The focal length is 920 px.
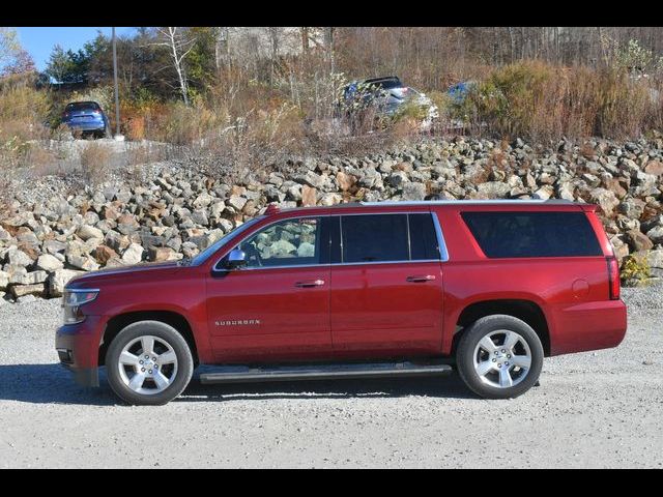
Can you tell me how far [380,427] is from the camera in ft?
24.3

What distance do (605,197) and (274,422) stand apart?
12735 millimetres

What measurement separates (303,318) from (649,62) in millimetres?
19814

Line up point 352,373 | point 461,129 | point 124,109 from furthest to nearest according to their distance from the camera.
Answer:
point 124,109
point 461,129
point 352,373

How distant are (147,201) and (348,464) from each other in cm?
1364

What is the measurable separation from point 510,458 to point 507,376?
195cm

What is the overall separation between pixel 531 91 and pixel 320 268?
1586 centimetres

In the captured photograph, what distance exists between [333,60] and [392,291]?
18.2 meters

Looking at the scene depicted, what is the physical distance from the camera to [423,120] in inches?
898

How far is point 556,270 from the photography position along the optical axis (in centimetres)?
836

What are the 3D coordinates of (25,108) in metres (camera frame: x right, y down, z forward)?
(-8.72, -4.00, 26.12)

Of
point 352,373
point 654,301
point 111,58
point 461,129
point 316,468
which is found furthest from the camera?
point 111,58

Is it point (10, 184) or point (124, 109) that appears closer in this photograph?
point (10, 184)

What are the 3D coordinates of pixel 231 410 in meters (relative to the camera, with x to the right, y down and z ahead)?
(-0.88, 1.43, 8.09)

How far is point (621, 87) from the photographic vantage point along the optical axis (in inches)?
885

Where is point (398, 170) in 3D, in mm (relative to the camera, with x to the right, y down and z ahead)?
(1486, -1739, 20391)

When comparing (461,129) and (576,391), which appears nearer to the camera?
(576,391)

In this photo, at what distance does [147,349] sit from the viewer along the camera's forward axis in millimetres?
8328

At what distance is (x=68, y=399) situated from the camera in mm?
8734

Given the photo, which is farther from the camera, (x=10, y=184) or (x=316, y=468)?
(x=10, y=184)

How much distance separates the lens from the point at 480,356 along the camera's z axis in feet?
27.5

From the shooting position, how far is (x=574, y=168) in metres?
20.7

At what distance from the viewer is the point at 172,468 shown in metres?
6.33
